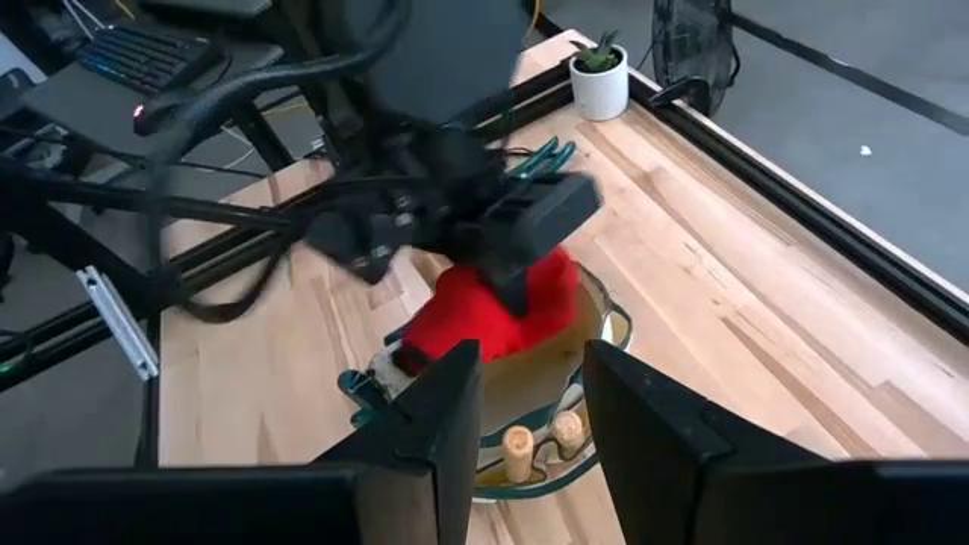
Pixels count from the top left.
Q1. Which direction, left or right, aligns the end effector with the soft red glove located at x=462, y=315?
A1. Relative to the end effector, the soft red glove located at x=462, y=315 falls on the left.

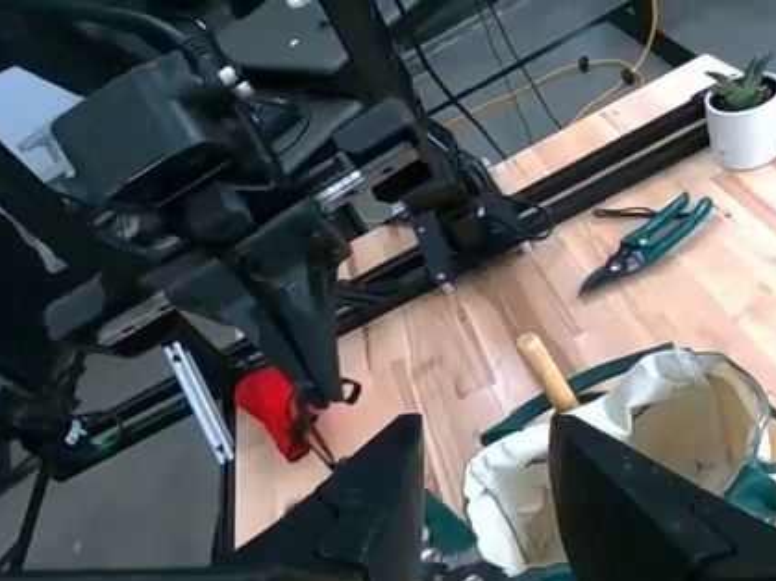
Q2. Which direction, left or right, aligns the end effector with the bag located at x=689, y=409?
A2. Relative to the end effector, the bag located at x=689, y=409 falls on the right.

